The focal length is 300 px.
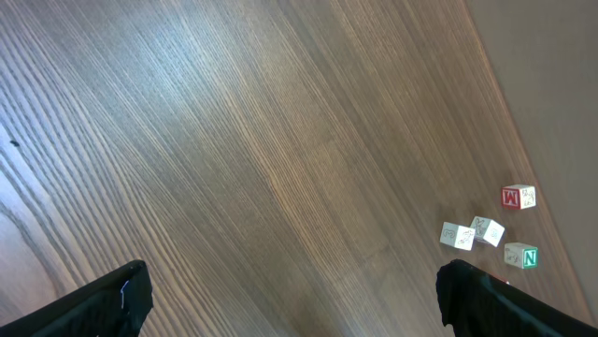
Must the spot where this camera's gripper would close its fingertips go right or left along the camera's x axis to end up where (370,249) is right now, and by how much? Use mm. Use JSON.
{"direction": "right", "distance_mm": 94}

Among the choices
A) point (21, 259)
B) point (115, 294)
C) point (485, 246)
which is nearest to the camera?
point (115, 294)

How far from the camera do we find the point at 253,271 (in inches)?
14.04

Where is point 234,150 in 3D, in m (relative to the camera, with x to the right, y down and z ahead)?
(-0.076, -0.022, 0.348)

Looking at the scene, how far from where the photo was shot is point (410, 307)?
0.42m

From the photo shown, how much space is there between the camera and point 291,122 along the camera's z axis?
0.37 m

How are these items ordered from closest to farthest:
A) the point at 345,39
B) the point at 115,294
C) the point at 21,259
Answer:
the point at 115,294, the point at 21,259, the point at 345,39

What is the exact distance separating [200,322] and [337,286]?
0.17 metres

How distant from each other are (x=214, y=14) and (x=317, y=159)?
205 mm

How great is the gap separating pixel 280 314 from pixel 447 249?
0.26 m

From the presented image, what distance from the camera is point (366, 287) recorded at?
0.40 meters

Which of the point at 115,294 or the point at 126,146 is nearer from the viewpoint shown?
the point at 115,294

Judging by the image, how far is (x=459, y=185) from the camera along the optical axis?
1.461 feet

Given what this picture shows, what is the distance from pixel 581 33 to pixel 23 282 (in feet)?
2.15

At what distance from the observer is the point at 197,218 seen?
1.106 ft

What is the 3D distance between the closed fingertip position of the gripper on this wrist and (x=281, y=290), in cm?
29.5

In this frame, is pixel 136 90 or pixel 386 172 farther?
pixel 386 172

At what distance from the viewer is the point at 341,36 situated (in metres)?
0.39

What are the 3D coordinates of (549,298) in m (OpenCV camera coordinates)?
(0.420, 0.216, 0.506)

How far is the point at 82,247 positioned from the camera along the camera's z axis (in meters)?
0.30

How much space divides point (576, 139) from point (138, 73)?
1.842 feet

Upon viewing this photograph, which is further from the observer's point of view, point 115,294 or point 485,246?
point 485,246

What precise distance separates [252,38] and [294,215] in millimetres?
215

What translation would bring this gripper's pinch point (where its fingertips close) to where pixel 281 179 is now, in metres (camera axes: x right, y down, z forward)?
(-0.021, -0.022, 0.270)

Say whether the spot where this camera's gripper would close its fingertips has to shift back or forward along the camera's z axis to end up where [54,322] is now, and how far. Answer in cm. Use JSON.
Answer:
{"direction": "back", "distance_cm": 3.6}

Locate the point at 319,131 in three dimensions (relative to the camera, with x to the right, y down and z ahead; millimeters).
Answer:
(23, -47, 379)

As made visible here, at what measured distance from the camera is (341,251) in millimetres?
390
